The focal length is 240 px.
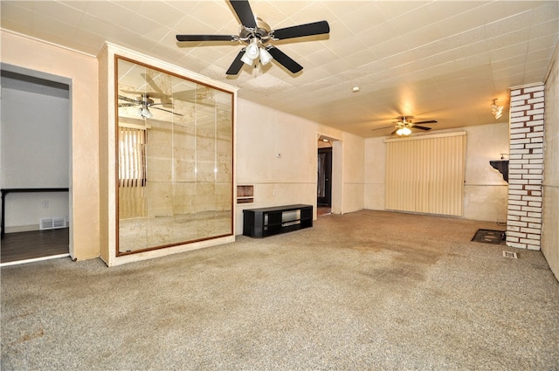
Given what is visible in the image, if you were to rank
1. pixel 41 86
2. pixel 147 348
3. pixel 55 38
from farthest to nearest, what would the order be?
pixel 41 86, pixel 55 38, pixel 147 348

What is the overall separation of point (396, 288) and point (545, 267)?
2.29 meters

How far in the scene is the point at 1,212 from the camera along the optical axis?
4496 millimetres

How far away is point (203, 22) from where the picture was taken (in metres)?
2.56

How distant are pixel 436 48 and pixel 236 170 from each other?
353cm

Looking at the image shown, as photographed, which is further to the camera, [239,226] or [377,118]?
[377,118]

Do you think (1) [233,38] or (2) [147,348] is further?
(1) [233,38]

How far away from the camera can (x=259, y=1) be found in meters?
2.23

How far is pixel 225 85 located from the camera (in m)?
4.20

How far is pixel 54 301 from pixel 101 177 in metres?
1.66

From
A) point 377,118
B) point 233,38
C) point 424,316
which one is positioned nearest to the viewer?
point 424,316

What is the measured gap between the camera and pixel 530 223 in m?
3.94

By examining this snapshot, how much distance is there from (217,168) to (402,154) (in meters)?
6.75

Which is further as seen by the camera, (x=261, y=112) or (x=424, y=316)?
(x=261, y=112)

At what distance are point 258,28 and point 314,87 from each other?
7.45 feet

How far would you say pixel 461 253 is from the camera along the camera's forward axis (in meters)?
3.68

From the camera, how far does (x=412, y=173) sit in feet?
26.4

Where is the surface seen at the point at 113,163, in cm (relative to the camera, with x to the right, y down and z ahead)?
(-211, -28, 305)

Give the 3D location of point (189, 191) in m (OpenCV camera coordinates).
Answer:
(-1.44, 0.10, 3.84)

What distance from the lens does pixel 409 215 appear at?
7898mm

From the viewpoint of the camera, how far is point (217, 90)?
4.14 meters

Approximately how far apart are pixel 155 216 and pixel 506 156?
28.9 feet

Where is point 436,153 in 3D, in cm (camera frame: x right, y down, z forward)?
(494, -102, 754)
